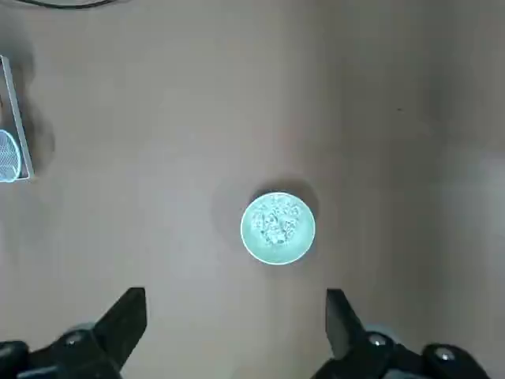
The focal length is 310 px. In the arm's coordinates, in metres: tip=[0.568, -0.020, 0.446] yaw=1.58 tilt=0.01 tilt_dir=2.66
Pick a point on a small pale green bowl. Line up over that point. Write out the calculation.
Small pale green bowl: pixel (285, 253)
Where the gripper would land: (252, 192)
Gap right in the image: about 0.061 m
Gap up in the image: about -0.114 m
Image right, in the arm's axes = (cos(yaw), sin(yaw)) = (cos(1.58), sin(1.58)) = (-0.009, 1.000)
Image up, in the arm's axes = (-sin(yaw), cos(yaw)) = (-1.000, -0.009)
Move = gap right * image right + gap up * image up = 0.061 * (-0.009, 1.000) + (-0.114) * (-1.000, -0.009) = (0.113, 0.062) m
New position = tip + move = (0.568, -0.020) + (0.113, 0.062) = (0.681, 0.042) m
Distance to move = sqrt(0.113^2 + 0.062^2) = 0.129 m
Already lined up (within 0.02 m)? 0.129 >= 0.02, so no
